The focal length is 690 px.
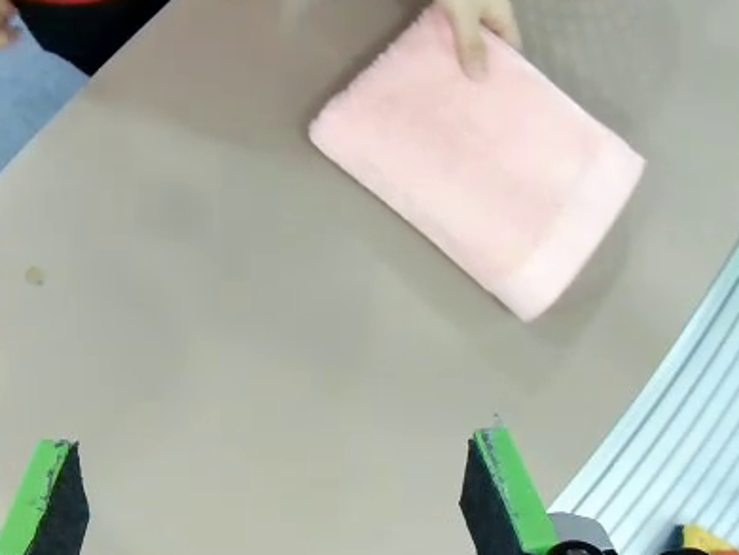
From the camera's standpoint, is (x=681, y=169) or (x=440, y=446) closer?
(x=440, y=446)

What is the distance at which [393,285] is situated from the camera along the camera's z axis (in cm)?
62.1

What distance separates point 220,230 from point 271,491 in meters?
0.24

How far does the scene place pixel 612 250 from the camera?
649 mm

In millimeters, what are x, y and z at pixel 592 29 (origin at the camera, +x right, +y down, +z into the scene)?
(244, -261, 680)

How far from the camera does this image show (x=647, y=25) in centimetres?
68.9

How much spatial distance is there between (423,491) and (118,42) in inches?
24.89

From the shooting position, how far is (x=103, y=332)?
1.928ft

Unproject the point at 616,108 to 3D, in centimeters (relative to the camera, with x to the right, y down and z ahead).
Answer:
(25.9, -17.1, 67.0)

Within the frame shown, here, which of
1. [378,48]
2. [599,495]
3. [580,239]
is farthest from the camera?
[599,495]

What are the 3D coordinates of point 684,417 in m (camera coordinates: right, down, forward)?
(0.394, 0.172, 0.783)

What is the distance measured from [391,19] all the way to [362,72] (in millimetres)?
97

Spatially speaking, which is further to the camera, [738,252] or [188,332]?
[738,252]

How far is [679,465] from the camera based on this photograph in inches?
30.52

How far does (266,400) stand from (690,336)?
20.92 inches

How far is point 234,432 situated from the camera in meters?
0.59

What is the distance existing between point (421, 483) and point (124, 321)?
0.31 m

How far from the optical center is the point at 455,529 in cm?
59.9

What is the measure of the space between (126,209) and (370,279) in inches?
9.22

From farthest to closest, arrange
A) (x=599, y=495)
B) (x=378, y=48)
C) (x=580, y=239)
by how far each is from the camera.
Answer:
(x=599, y=495) → (x=378, y=48) → (x=580, y=239)

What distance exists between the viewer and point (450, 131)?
0.59 metres

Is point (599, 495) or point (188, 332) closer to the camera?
point (188, 332)

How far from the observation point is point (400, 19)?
658 mm
